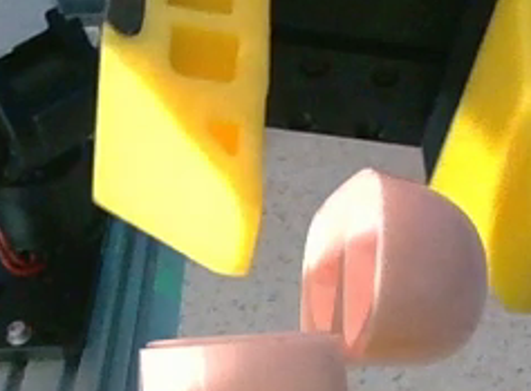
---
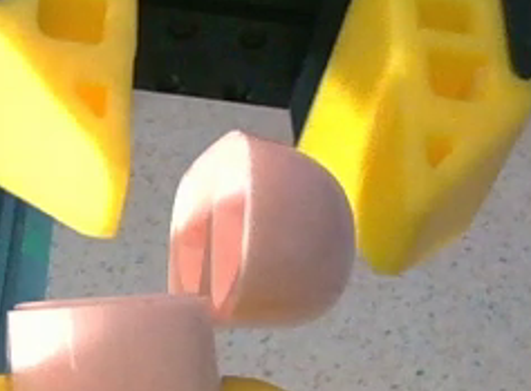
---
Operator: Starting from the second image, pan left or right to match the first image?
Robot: left
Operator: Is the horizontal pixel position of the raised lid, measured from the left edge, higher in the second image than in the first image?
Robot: no
